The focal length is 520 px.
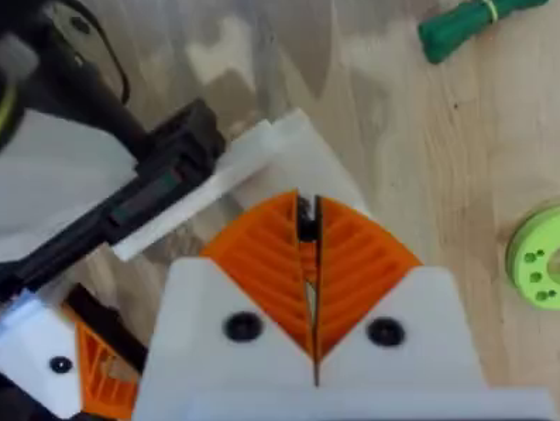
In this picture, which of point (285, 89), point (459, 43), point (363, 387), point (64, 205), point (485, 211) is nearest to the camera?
point (363, 387)

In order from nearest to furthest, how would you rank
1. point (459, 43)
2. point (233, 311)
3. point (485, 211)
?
point (233, 311) < point (459, 43) < point (485, 211)

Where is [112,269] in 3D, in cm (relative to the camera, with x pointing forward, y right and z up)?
(42.4, -13.4, -4.7)

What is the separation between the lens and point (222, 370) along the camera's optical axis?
0.415 ft

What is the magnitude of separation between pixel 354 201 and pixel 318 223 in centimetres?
3.7

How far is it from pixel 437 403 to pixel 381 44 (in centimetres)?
29.4

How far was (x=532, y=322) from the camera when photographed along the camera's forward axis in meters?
0.444

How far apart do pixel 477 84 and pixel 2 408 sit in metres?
1.748

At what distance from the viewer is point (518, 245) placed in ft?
1.307

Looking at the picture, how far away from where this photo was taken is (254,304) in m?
0.145

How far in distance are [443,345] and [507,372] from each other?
38.7cm

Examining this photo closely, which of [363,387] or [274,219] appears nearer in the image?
[363,387]

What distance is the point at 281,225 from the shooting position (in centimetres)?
17.6

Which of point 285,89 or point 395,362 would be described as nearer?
point 395,362

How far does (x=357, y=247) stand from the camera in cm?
17.1

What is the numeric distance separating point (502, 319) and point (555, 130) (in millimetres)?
169

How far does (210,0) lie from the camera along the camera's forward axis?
0.344 meters

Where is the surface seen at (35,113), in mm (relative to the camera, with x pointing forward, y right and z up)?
(147, -68, 27)

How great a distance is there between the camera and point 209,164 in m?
0.188

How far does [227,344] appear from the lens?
0.437 ft

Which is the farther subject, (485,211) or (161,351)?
(485,211)

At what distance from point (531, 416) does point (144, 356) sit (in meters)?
0.202

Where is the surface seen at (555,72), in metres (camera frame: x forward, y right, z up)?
(0.361, 0.199, 0.100)
